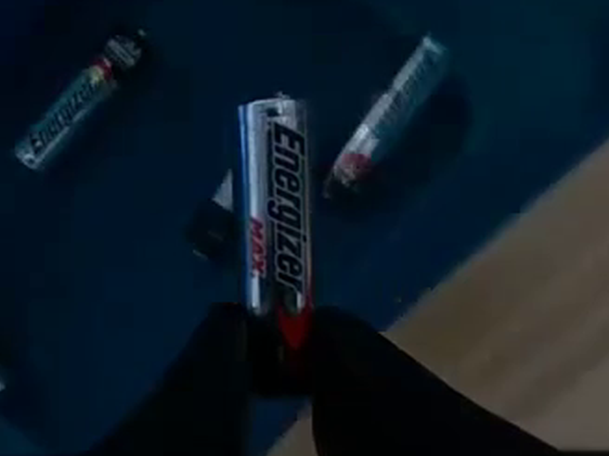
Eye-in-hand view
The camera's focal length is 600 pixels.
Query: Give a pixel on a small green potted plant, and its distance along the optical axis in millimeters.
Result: I don't see any small green potted plant in this image.
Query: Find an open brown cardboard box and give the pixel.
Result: The camera can't see the open brown cardboard box from here.
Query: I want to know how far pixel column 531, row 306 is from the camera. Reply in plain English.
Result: Estimated at 164 mm.
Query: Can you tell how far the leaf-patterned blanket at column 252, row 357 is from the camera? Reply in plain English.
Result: No leaf-patterned blanket in view, so I can't say.
